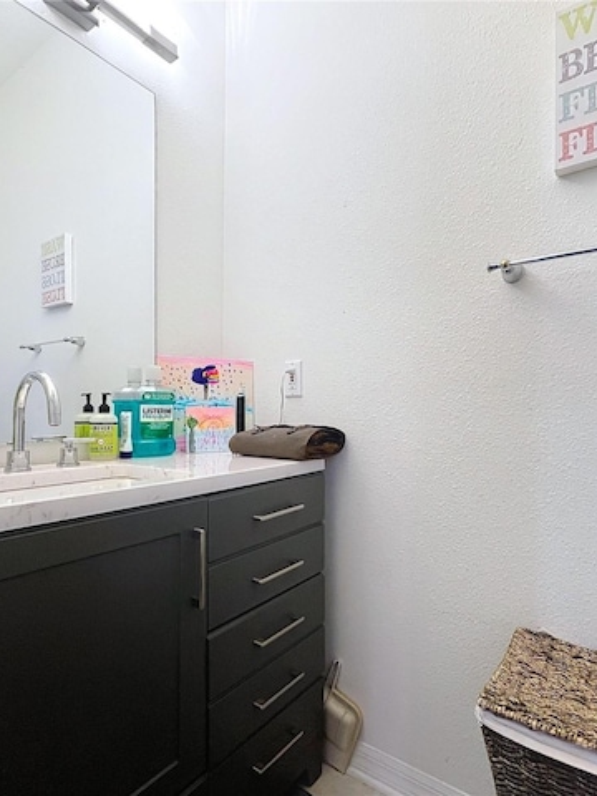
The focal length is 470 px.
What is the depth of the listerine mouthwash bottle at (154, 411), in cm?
139.2
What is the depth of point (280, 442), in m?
1.296
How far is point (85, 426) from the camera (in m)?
1.309
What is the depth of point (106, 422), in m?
1.287
